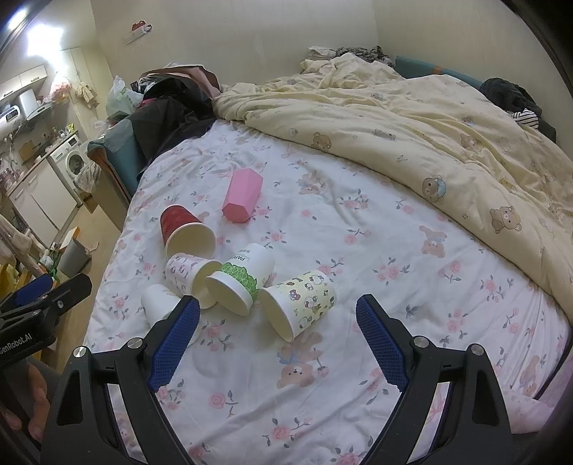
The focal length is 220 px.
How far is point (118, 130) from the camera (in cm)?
47.7
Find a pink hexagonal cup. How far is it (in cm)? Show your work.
Position in the image: (245, 184)
Endpoints: (227, 190), (256, 199)
Apparent span = √((256 − 227)² + (199 − 190)²) = 30 px
Physical span ≈ 5.6 cm
Distance from the camera = focal length × physical span ÷ apparent span = 220 × 5.6 ÷ 30 = 41.1 cm
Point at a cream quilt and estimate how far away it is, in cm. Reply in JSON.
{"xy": [430, 133], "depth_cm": 41.1}
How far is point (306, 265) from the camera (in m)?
0.321
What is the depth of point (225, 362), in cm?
24.0
